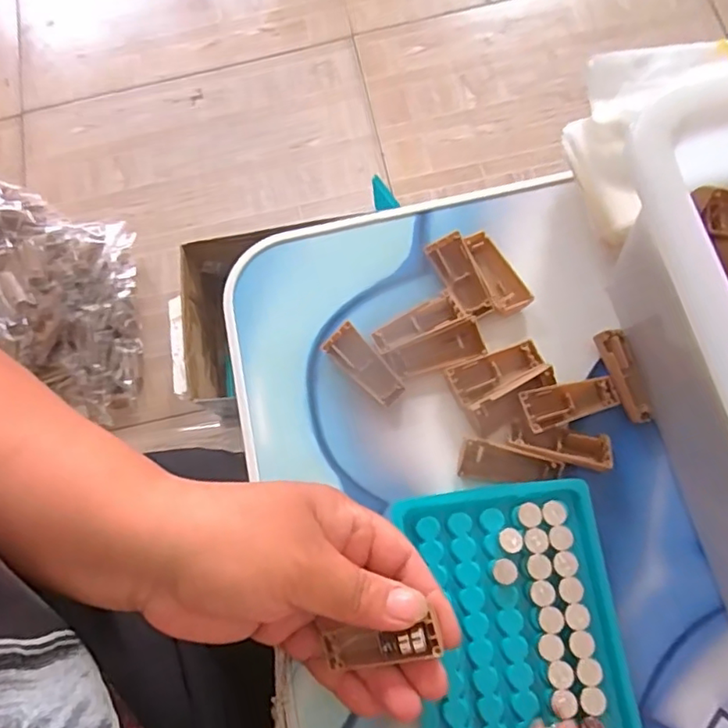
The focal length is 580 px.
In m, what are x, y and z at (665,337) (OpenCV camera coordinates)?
(0.155, -0.013, 0.296)

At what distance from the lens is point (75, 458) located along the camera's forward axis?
233mm

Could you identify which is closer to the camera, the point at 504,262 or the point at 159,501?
the point at 159,501

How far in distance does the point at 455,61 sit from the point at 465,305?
841 millimetres

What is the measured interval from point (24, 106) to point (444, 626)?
3.778 feet

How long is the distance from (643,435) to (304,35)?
3.277 ft

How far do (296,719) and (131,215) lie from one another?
0.862 m

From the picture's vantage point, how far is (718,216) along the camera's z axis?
26.3 centimetres

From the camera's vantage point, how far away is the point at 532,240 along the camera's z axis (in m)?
0.338

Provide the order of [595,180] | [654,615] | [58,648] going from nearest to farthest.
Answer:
1. [58,648]
2. [654,615]
3. [595,180]

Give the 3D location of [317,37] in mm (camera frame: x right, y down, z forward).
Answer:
(-83, -580, 1030)

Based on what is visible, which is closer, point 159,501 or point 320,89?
point 159,501

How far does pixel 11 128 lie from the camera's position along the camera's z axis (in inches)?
39.41

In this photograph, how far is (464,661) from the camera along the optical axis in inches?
10.51

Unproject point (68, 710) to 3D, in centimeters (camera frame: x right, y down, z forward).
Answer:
(-10.5, 12.3, 20.5)

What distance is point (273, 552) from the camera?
0.219 metres

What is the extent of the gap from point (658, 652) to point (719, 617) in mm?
35

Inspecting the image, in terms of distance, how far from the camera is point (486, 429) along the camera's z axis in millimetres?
304

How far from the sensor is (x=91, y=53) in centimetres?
105.0

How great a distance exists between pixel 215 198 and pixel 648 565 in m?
0.859

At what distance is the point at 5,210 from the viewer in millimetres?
743

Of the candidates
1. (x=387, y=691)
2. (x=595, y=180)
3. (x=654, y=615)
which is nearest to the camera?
(x=387, y=691)
